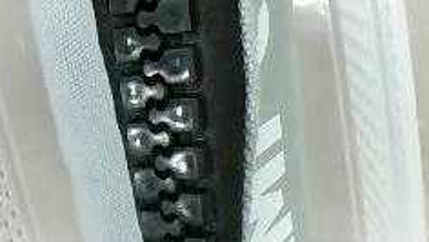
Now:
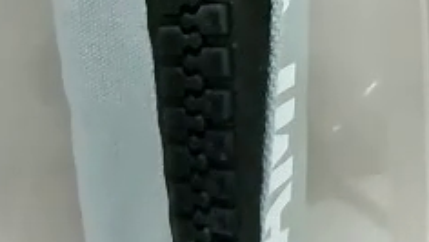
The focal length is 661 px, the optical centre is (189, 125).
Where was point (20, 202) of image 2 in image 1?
[54, 129]
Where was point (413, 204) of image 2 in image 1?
[333, 141]
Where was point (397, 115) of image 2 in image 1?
[312, 72]
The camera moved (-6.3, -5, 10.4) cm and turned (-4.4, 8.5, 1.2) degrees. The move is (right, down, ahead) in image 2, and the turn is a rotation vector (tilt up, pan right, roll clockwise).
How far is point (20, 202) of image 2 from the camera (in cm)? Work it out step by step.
Same point in image 1: (54, 129)
Lens distortion: too large to triangulate
Depth ≈ 23.4 cm
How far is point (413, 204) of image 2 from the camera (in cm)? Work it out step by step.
Same point in image 1: (333, 141)
Lens distortion: too large to triangulate
Depth ≈ 24.8 cm
